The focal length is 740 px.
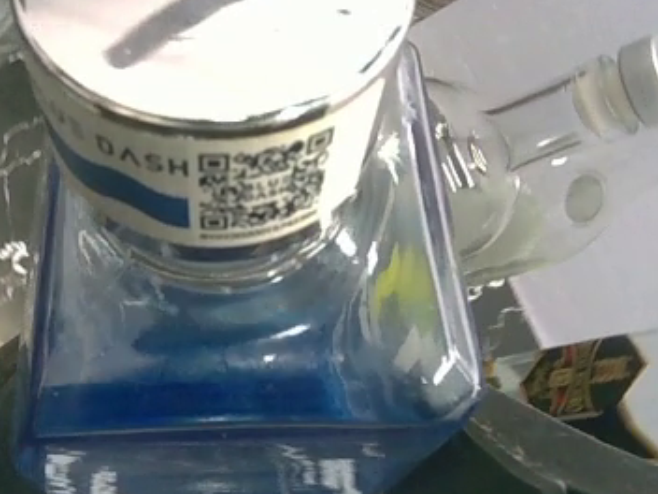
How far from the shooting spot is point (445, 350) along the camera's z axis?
89 millimetres

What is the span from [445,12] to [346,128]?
1.896 ft

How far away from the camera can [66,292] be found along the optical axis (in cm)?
8.5

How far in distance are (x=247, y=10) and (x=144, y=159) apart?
16 mm

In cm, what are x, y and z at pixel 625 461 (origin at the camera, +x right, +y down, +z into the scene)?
(3.3, 2.4, 8.7)

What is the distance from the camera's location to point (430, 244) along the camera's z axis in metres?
0.095

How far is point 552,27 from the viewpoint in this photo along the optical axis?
57.4 cm

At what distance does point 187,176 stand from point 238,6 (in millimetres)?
15

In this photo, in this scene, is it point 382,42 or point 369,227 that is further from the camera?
point 369,227

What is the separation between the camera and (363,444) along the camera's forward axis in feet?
0.289

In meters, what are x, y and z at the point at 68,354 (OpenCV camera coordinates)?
(-0.030, 0.012, 0.081)

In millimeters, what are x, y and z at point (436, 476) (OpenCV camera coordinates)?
(15, 33, 107)

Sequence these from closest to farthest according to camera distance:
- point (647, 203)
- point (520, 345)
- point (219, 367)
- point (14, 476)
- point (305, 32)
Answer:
point (305, 32) → point (219, 367) → point (14, 476) → point (647, 203) → point (520, 345)

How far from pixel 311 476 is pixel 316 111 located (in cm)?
5.7

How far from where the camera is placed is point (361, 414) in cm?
8.3

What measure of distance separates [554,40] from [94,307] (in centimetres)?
55.5

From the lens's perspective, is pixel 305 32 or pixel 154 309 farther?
pixel 154 309

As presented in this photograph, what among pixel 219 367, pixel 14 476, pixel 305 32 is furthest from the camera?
pixel 14 476

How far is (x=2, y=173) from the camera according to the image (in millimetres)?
331

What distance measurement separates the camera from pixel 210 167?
0.062 metres

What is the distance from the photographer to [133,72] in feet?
0.189
